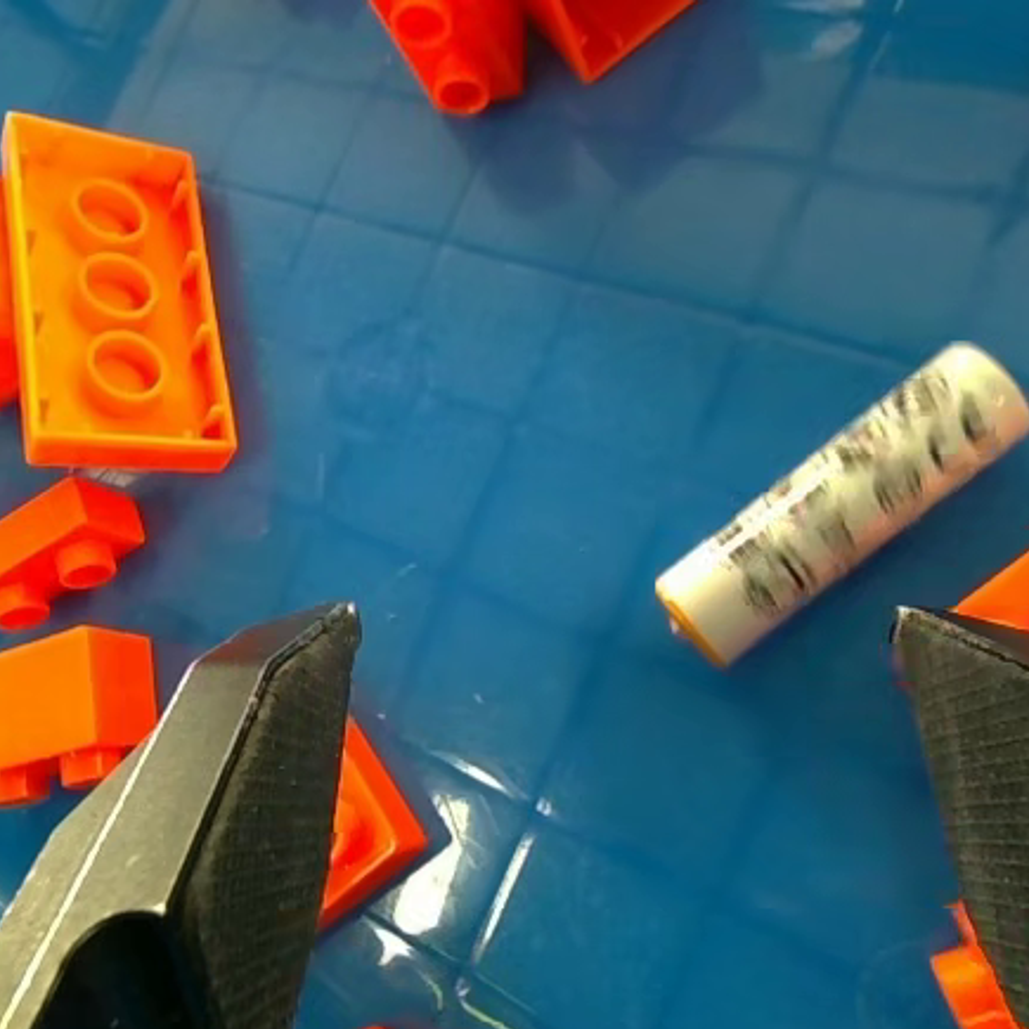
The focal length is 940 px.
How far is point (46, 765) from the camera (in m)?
0.154
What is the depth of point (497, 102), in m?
0.165
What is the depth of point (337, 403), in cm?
16.5
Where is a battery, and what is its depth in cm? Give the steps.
Pixel: (843, 505)
Endpoints: (807, 457), (877, 546)
Span in pixels = √((877 − 807)² + (546 − 457)²) = 113 px
Physical span ≈ 1.5 cm
Depth = focal length × physical span / span in pixels = 940 × 1.5 / 113 = 12.5 cm
